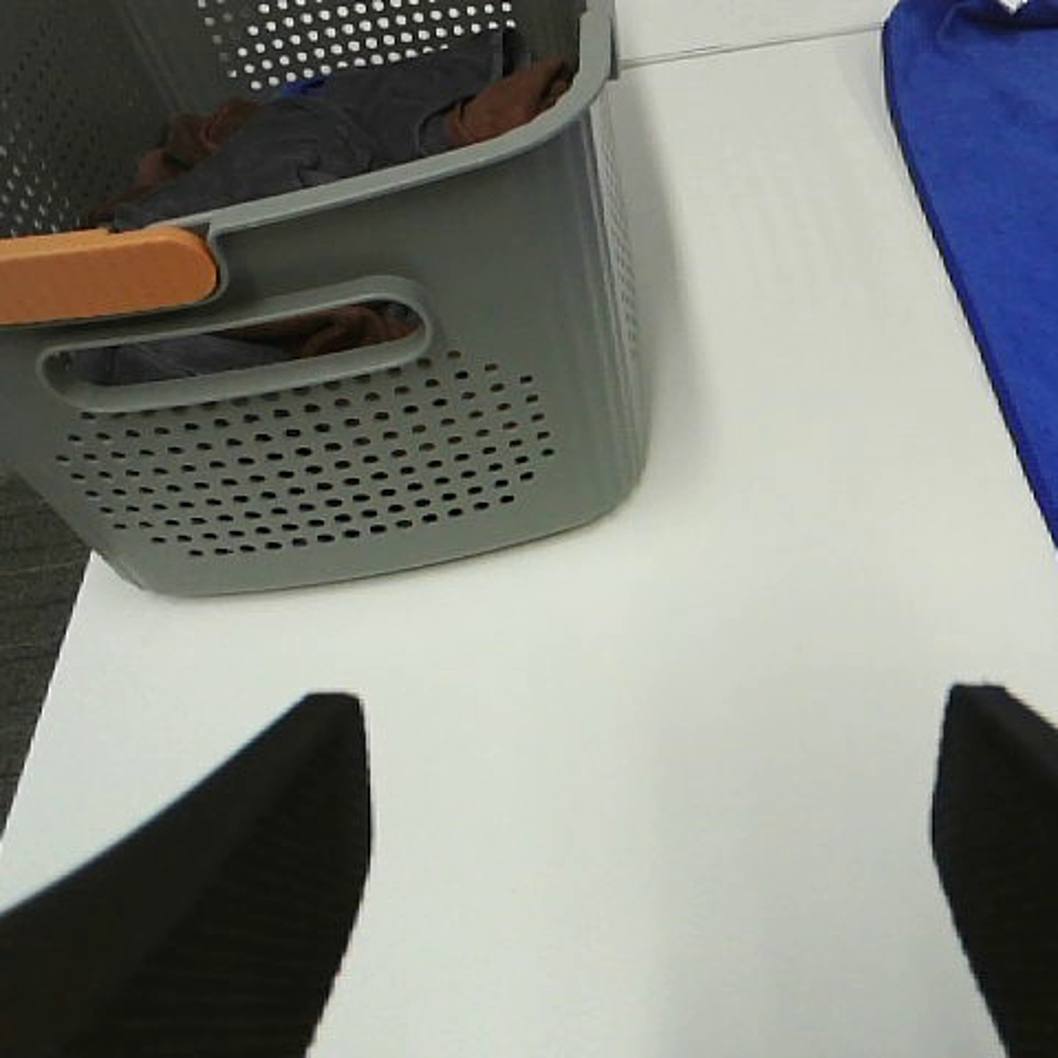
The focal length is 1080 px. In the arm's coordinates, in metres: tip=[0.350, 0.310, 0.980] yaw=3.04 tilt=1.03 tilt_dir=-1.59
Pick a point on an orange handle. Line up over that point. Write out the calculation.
Orange handle: pixel (80, 274)
Spot straight below the gripper: below the picture
Error right in the picture ≈ -0.166 m
Error up in the picture ≈ 0.182 m
Picture right, in the arm's axes = (cos(yaw), sin(yaw)) = (cos(3.04), sin(3.04)) = (-0.995, 0.101)
Picture up, in the arm's axes = (-sin(yaw), cos(yaw)) = (-0.101, -0.995)
Move = error right × picture right + error up × picture up = -0.166 × (-0.995, 0.101) + 0.182 × (-0.101, -0.995) = (0.147, -0.198) m
Target = tip + move = (0.350, 0.310) + (0.147, -0.198) = (0.497, 0.112) m
Length of the move = √(0.147² + (-0.198)²) = 0.247 m
Lined up to begin with (within 0.02 m)? 0.247 ≥ 0.02, so no
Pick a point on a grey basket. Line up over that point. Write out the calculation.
Grey basket: pixel (325, 441)
Spot straight below the gripper: below the picture
Error right in the picture ≈ -0.131 m
Error up in the picture ≈ 0.196 m
Picture right, in the arm's axes = (cos(yaw), sin(yaw)) = (cos(3.04), sin(3.04)) = (-0.995, 0.101)
Picture up, in the arm's axes = (-sin(yaw), cos(yaw)) = (-0.101, -0.995)
Move = error right × picture right + error up × picture up = -0.131 × (-0.995, 0.101) + 0.196 × (-0.101, -0.995) = (0.111, -0.208) m
Target = tip + move = (0.350, 0.310) + (0.111, -0.208) = (0.461, 0.102) m
Length of the move = √(0.111² + (-0.208)²) = 0.236 m
Lined up to begin with (within 0.02 m)? 0.236 ≥ 0.02, so no
